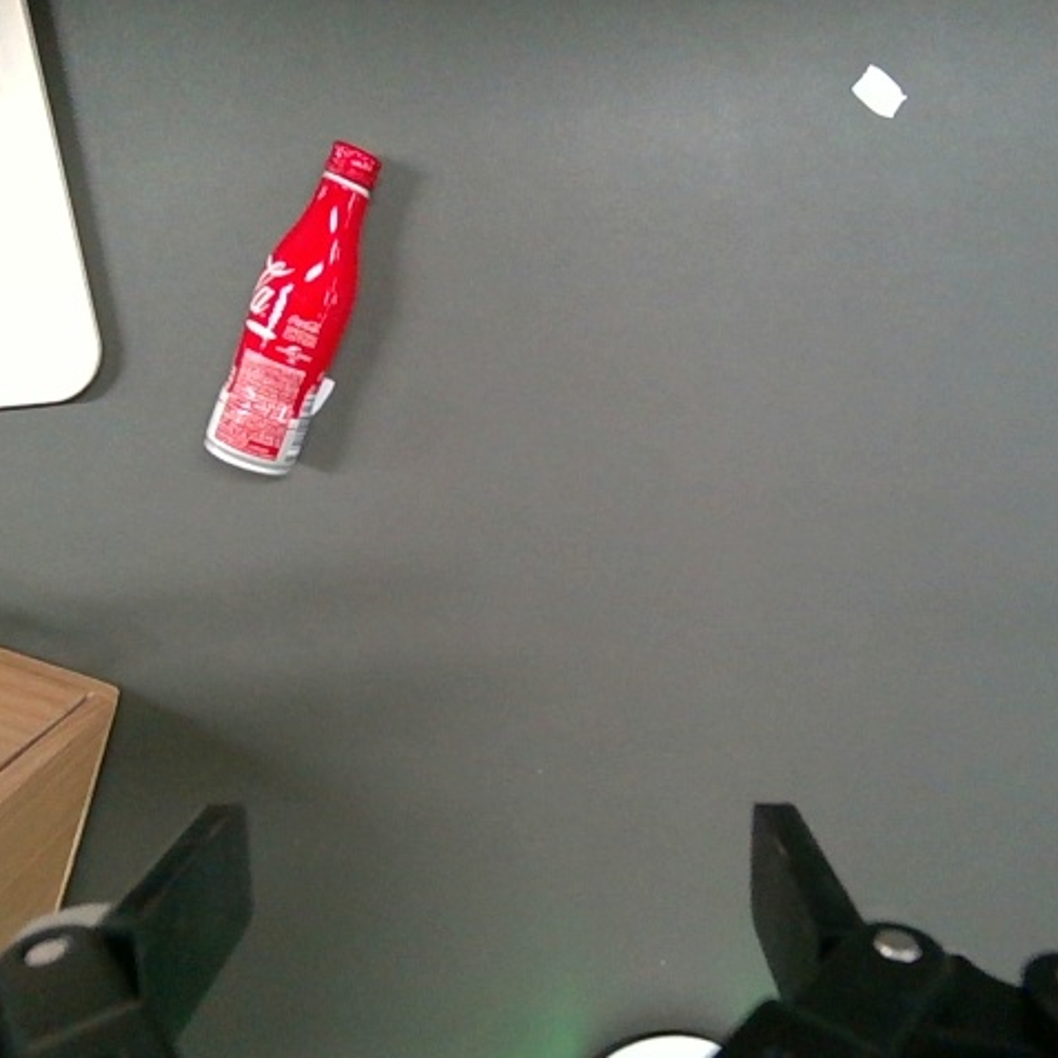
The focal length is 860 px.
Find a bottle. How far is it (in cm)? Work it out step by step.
Location: (304, 291)
Opposite edges: (246, 468), (355, 147)
Apparent size = √((355 - 246)² + (468 - 147)²) = 339 px
Real size ≈ 18.6 cm
Distance from the camera = focal length · real size / apparent size = 860 · 18.6 / 339 = 47.2 cm
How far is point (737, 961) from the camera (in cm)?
63.3
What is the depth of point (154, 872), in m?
0.12
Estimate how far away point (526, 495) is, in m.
0.54
